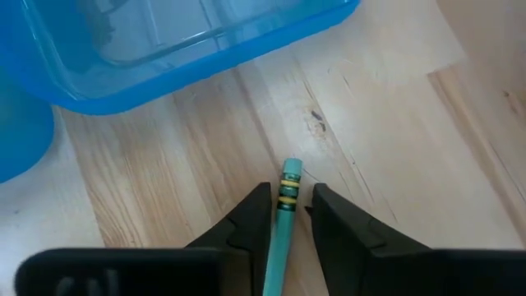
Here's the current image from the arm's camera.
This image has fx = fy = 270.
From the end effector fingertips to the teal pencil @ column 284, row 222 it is 1.7 centimeters.
